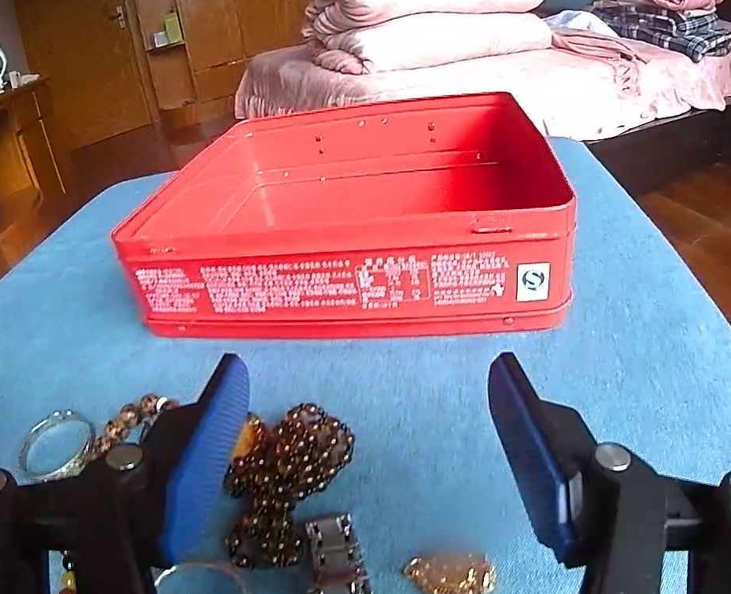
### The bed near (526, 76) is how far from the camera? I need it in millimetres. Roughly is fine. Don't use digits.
one thousand forty-six millimetres

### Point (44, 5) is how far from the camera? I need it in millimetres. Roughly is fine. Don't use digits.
two thousand six hundred sixty-nine millimetres

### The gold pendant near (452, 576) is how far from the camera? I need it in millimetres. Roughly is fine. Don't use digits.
one hundred thirty-seven millimetres

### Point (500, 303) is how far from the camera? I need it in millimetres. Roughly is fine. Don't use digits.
two hundred thirty millimetres

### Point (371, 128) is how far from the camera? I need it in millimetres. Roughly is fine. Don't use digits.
four hundred eleven millimetres

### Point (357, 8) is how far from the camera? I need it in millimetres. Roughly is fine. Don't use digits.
one thousand thirty-eight millimetres

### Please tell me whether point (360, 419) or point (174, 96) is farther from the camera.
point (174, 96)

